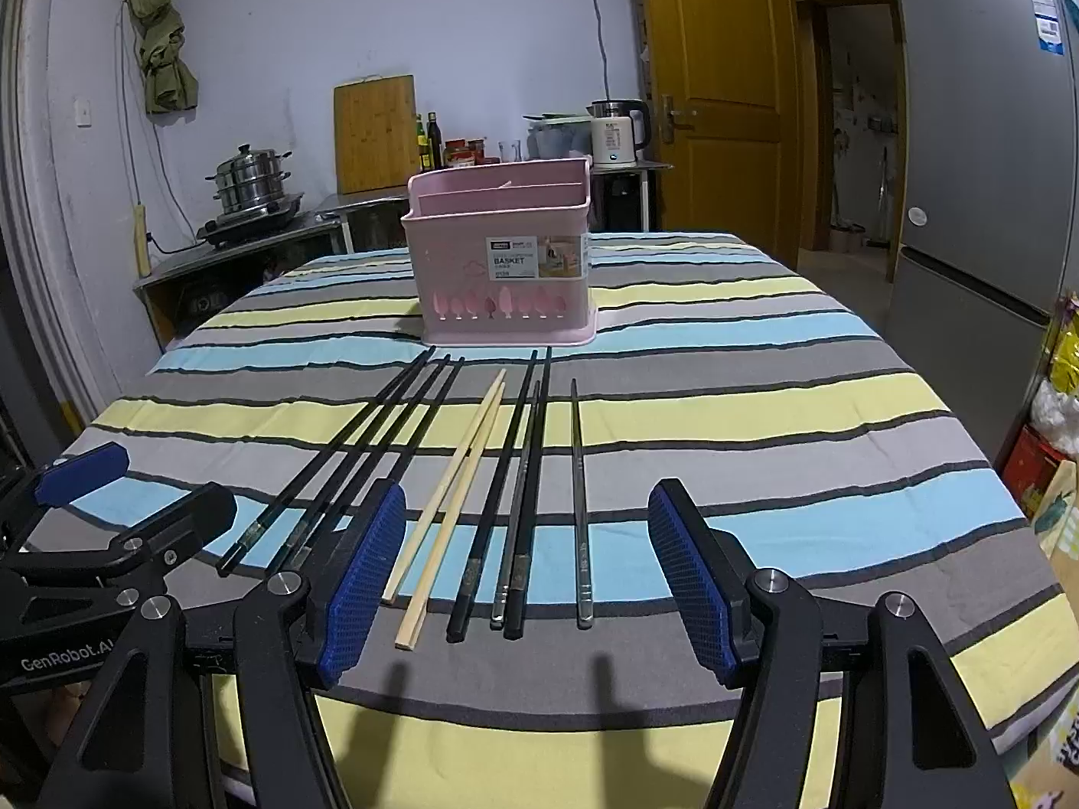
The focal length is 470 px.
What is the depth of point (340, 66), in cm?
141.7
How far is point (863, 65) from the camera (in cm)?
232.4
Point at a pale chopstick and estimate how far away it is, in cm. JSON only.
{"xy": [413, 618], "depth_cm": 17.0}
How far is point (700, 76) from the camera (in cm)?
144.9
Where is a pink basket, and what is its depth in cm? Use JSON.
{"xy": [498, 237], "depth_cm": 33.8}
